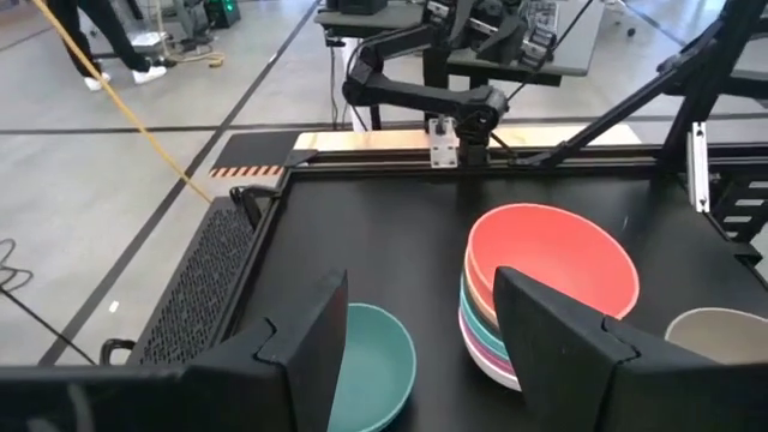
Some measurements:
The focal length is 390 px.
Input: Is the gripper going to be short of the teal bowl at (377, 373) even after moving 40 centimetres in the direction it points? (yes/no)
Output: no
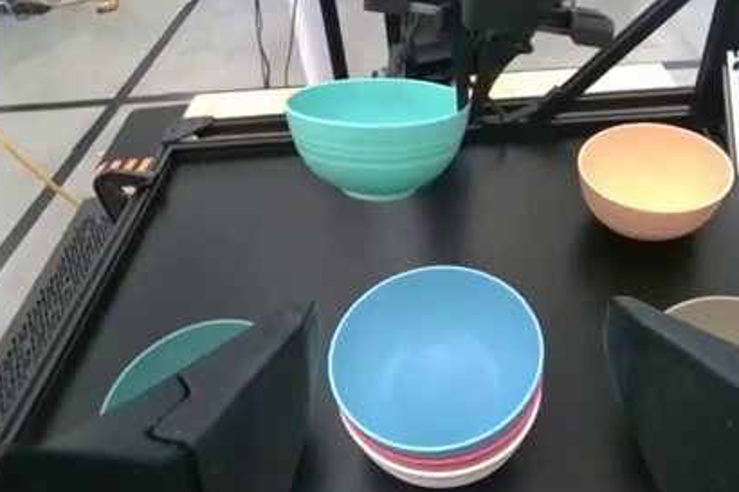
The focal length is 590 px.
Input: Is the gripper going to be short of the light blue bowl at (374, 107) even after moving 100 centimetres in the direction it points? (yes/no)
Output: no
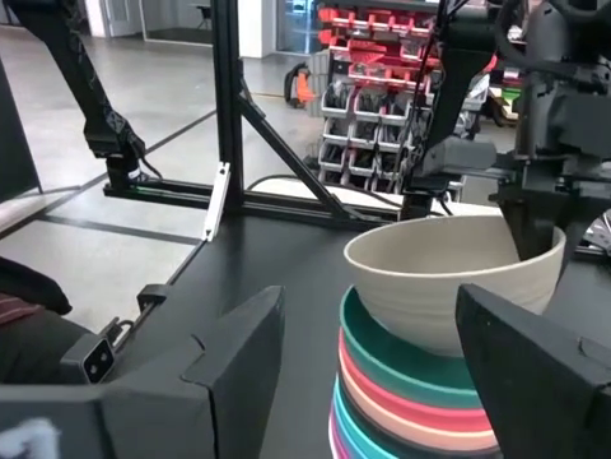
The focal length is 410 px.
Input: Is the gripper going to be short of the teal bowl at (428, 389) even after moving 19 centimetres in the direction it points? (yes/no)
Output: no
